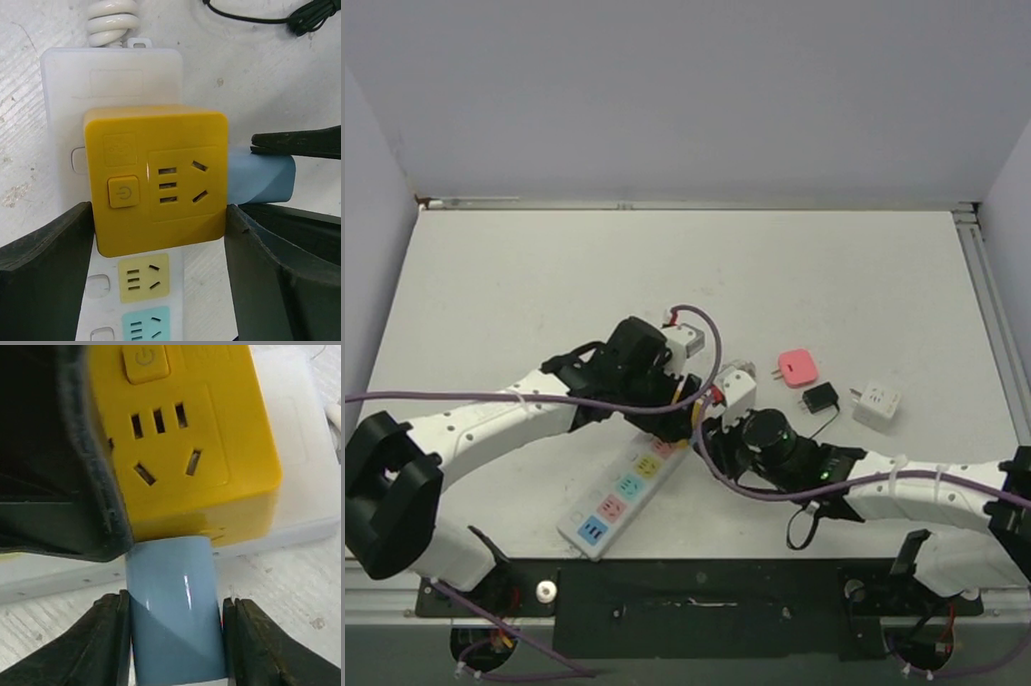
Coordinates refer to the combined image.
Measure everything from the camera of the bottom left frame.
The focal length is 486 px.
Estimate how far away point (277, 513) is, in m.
0.186
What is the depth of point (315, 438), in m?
0.189
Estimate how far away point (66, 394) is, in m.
0.065
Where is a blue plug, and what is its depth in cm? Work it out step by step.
Location: (169, 572)
Edges: (167, 539), (180, 684)
Apparent span = √((180 - 167)² + (684 - 539)²) = 146 px
True span ≈ 4.0 cm
Distance from the camera = focal length × true span / apparent span = 486 × 4.0 / 146 = 13.3 cm
